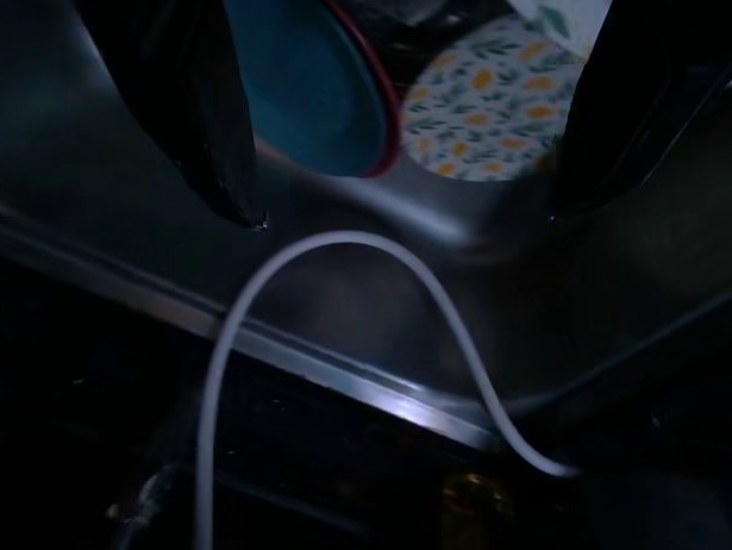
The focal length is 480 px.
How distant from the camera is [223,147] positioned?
0.080m

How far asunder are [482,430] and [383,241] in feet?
0.528

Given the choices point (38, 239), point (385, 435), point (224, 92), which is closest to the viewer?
point (224, 92)

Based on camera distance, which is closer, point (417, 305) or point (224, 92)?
point (224, 92)

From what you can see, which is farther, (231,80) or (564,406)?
(564,406)

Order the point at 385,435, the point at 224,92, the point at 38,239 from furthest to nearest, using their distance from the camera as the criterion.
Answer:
the point at 385,435
the point at 38,239
the point at 224,92

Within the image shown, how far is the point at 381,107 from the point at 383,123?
0.036ft

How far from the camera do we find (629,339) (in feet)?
1.027

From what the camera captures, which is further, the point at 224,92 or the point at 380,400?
the point at 380,400

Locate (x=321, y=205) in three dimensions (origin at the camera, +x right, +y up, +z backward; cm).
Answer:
(-3.7, 5.9, -40.9)

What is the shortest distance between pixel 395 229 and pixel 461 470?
0.206m

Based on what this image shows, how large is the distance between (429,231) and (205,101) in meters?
0.375

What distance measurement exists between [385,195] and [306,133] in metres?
0.110

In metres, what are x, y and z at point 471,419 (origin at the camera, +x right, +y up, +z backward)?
(0.080, -0.109, -0.364)

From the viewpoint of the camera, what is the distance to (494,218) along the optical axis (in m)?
0.427

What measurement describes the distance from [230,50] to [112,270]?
25.2 centimetres

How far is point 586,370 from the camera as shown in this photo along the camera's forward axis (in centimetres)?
33.3

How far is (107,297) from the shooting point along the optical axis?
291 millimetres

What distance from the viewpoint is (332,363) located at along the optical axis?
13.47 inches

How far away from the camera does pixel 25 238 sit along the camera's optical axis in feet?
0.913

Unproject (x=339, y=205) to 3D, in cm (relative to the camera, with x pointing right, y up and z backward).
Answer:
(-2.2, 6.0, -41.6)

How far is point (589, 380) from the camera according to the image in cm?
32.8

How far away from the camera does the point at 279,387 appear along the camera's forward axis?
36.1cm
